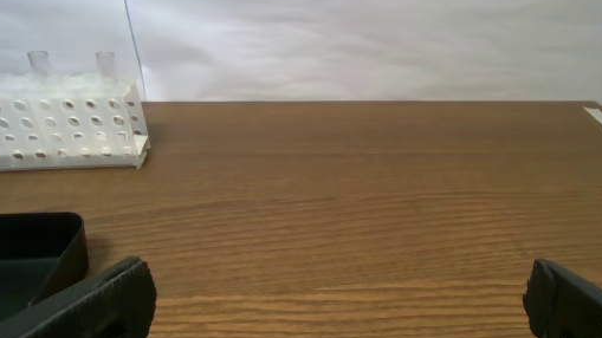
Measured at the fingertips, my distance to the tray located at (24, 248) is 34.2 cm.
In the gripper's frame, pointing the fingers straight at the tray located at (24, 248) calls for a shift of 26.3 cm to the left and 13.9 cm down.
